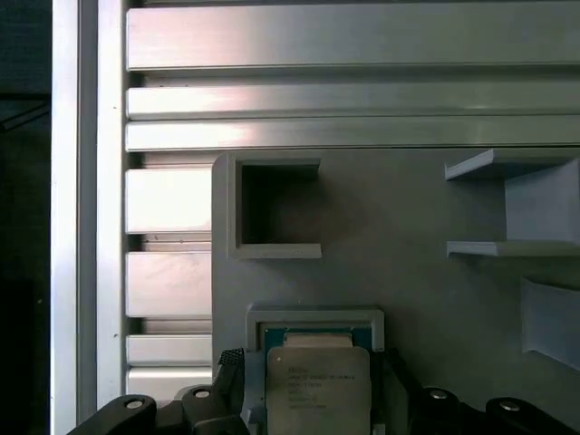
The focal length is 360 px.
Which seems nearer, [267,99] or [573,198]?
[573,198]

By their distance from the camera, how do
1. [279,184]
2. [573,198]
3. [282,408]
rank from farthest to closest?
1. [279,184]
2. [282,408]
3. [573,198]

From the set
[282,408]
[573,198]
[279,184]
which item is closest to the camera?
[573,198]

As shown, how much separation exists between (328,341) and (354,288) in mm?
27

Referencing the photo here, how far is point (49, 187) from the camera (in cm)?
103.1

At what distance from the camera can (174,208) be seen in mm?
173

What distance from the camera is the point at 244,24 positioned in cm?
17.4

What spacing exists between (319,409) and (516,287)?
104mm

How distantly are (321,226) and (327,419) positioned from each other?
0.081 m

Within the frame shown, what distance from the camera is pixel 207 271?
171 mm

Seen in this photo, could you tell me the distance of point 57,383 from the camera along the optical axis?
0.557 ft

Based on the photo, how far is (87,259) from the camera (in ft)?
0.570

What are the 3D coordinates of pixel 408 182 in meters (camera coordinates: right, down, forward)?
(0.055, -0.018, 0.165)

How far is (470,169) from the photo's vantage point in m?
0.142

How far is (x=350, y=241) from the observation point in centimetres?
16.5

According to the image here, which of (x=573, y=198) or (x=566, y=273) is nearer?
(x=573, y=198)

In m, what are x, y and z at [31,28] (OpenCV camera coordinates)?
(-0.768, -0.576, 1.063)

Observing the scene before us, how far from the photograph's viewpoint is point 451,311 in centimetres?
16.3

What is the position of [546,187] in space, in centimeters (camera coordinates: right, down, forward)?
(10.0, -1.3, 13.8)

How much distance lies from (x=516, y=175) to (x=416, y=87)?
6.1cm

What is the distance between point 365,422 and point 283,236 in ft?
0.279

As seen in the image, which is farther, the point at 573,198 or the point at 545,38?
the point at 545,38

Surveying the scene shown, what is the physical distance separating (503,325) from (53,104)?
9.34 inches
